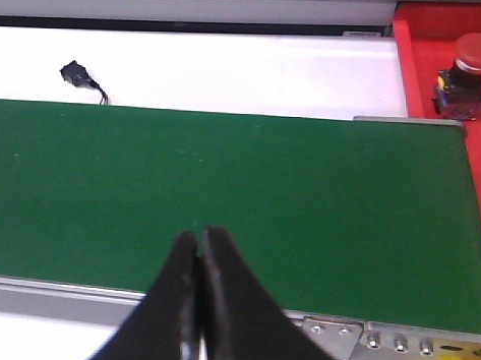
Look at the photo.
Operator: Estimate the straight-line distance from the gripper tips to the red button.
A: 35.8 centimetres B: 74.4 centimetres
Robot: A
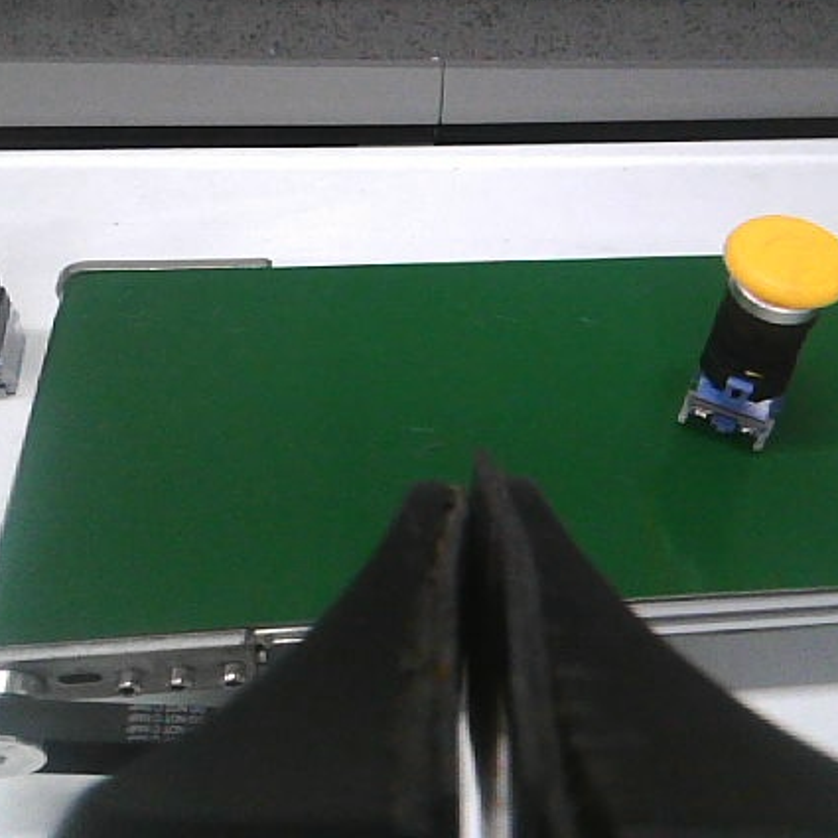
Operator: Estimate the straight-line distance from the gripper tips to the yellow button.
A: 20.6 centimetres B: 35.6 centimetres C: 61.8 centimetres D: 11.9 centimetres
Robot: A
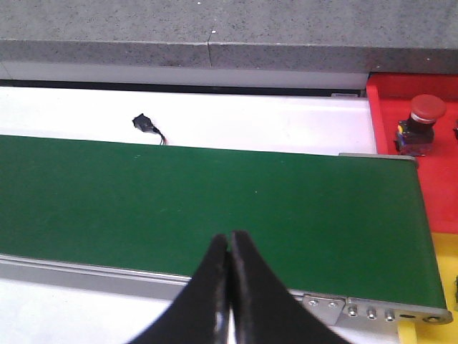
Operator: Estimate the straight-line distance from the gripper tips to the red button.
A: 23.7 centimetres B: 15.6 centimetres C: 35.9 centimetres
Robot: C
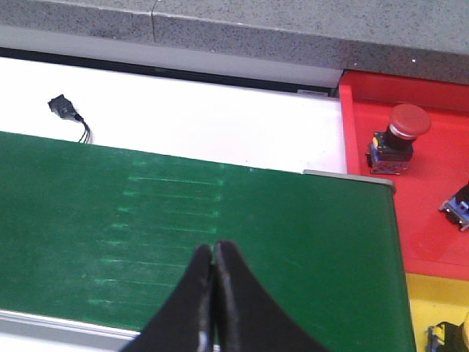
Operator: Estimate the straight-line distance from the gripper tips to the red button.
A: 31.2 centimetres B: 45.4 centimetres
Robot: A
